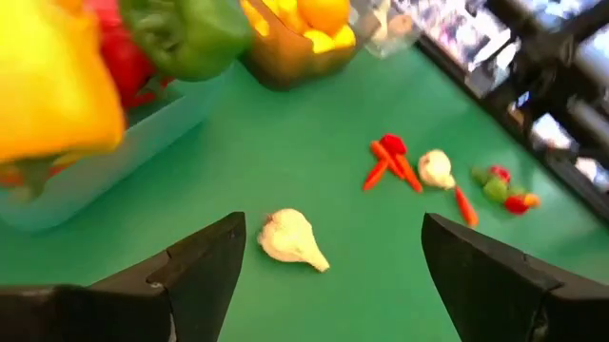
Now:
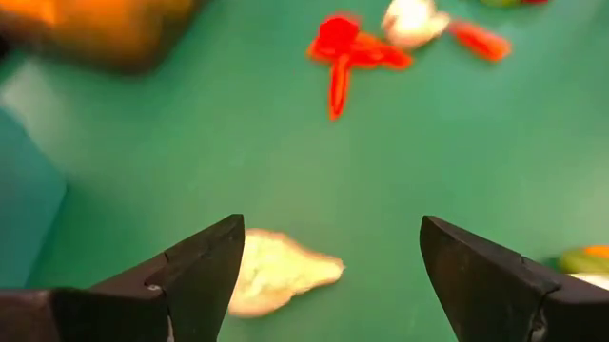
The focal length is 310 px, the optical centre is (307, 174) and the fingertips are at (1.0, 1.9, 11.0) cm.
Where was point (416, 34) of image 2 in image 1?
[436, 178]
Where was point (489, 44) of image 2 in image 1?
[469, 213]
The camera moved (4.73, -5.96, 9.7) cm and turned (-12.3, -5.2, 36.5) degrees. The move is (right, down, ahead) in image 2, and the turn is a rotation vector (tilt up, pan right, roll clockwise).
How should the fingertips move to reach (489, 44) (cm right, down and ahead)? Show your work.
Match in image 1: (469, 213)
Lens distortion: small
Corrected for the turn = (469, 213) rotated by (12.3, 5.2, -36.5) degrees = (480, 28)
Parallax in y = 28 - 44 = -16 px
Pixels from centre = 28 - 174 = -146 px
Depth = (focal length · move down - pixels from centre · move ahead) / parallax = (310 · (-5.96) - (-146) · 9.7) / (-16) = (-1847.6 - (-1416.2)) / (-16) = -431.4 / (-16) = 27.0 cm
Right of the camera ≈ 16.1 cm
Down from the camera ≈ -11.5 cm
From the fingertips = (right, down, depth) - fingertips = (16.1, -11.5, 27.0) - (1.0, 1.9, 11.0) = (15.1, -13.4, 16.0) cm
Between the fingers? no
